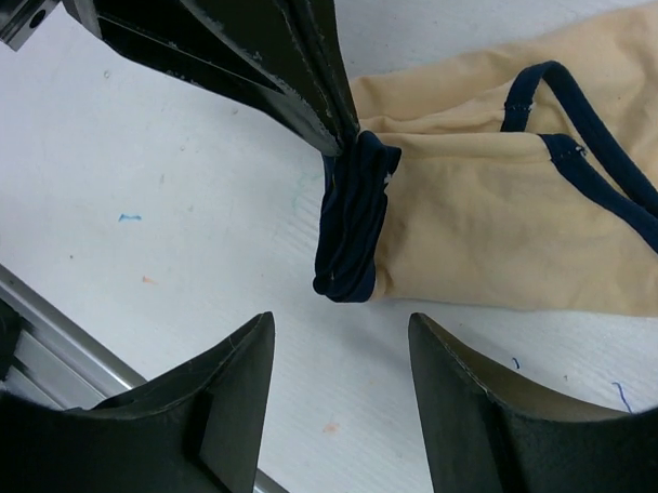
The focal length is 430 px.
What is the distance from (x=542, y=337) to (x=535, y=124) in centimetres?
8.6

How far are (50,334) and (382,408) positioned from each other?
0.706 feet

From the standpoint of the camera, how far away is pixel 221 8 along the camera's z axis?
83mm

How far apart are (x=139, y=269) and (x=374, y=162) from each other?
0.523 ft

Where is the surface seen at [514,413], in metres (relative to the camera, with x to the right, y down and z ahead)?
(0.029, 0.026, 0.065)

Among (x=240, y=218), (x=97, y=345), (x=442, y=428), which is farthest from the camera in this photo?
(x=97, y=345)

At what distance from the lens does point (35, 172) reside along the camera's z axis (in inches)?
10.52

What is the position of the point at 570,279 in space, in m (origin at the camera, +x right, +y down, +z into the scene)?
(0.096, 0.013, 0.164)

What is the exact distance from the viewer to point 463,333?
0.183 metres

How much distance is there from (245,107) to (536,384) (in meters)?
0.180

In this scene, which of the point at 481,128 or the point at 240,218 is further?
the point at 240,218

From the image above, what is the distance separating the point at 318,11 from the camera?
0.344ft

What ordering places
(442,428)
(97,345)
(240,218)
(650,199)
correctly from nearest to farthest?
(442,428) < (650,199) < (240,218) < (97,345)

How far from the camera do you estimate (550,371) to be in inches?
6.77

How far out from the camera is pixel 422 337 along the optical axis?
0.423 feet

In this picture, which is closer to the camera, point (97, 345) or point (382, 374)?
point (382, 374)

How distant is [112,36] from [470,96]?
12.9 centimetres

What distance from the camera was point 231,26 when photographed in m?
0.087

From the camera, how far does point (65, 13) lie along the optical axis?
248mm

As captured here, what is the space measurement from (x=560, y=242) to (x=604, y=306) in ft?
0.108

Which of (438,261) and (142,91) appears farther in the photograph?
(142,91)

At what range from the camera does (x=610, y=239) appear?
15.4 cm

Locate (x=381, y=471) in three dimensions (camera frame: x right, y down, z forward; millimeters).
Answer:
(25, 109, 202)
